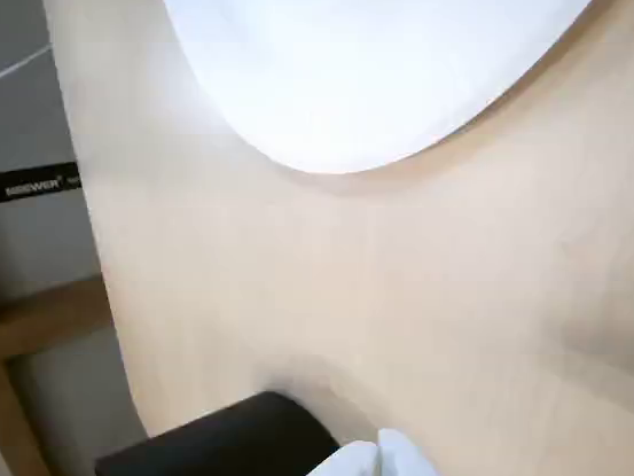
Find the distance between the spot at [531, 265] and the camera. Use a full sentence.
The camera is separated from the spot at [531, 265] by 100 mm.
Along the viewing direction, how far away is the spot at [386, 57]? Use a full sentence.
The picture puts the spot at [386, 57] at a depth of 113 mm.
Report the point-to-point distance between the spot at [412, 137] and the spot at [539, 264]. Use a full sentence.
The distance of the spot at [412, 137] from the spot at [539, 264] is about 43 mm.
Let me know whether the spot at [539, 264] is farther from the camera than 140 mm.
no
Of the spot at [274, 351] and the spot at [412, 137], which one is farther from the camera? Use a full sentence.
Between the spot at [412, 137] and the spot at [274, 351], the more distant from the lens is the spot at [274, 351].
